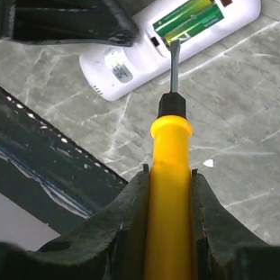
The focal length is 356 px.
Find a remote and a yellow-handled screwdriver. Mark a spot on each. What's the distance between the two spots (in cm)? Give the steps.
Remote: at (176, 21), depth ≈ 23.7 cm
Yellow-handled screwdriver: at (168, 219), depth ≈ 11.4 cm
Offset across the image ≈ 10.4 cm
Depth offset = 23.7 - 11.4 = 12.3 cm
Straight-line distance = sqrt(offset across the image^2 + depth offset^2) = sqrt(10.4^2 + 12.3^2) = 16.1 cm
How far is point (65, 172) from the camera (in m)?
0.35
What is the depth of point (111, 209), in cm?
10.2
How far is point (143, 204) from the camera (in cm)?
10.4
